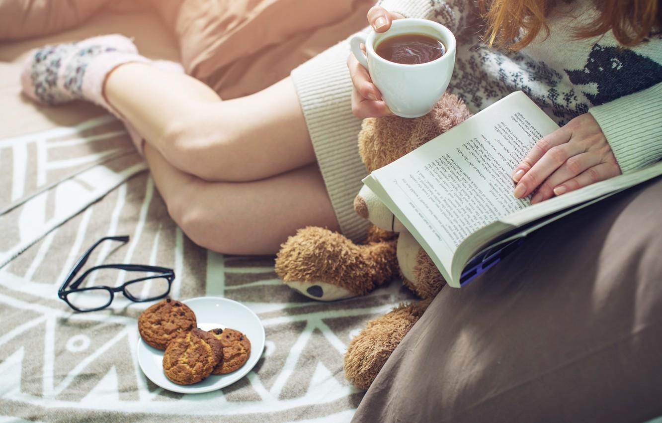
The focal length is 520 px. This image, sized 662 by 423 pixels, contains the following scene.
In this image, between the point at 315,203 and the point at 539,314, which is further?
the point at 315,203

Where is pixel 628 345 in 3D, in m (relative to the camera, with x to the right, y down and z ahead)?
(0.29, 0.13, 0.50)

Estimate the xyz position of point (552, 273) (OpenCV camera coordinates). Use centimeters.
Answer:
(25, 7, 57)

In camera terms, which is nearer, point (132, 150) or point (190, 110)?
point (190, 110)

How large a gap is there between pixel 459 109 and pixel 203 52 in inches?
22.6

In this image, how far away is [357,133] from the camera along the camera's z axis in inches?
34.3

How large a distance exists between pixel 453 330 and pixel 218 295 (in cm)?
42

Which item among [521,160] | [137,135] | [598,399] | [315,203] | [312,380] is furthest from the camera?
[137,135]

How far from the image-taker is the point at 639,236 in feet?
1.74

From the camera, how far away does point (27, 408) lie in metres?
0.71

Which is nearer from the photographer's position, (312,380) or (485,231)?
(485,231)

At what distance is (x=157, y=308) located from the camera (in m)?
0.80

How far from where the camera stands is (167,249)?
0.94 m

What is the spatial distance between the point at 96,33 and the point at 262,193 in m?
0.67

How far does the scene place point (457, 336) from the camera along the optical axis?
61 cm

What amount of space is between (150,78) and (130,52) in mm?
162

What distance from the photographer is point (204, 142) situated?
87cm

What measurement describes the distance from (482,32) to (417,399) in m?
0.55

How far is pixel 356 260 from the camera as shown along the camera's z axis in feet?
2.72

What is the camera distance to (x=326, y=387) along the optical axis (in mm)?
745

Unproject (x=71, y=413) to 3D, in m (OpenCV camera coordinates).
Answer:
(-0.35, 0.27, 0.71)

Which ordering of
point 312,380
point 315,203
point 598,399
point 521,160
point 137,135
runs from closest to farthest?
point 598,399, point 521,160, point 312,380, point 315,203, point 137,135

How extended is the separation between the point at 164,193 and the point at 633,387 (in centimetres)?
80
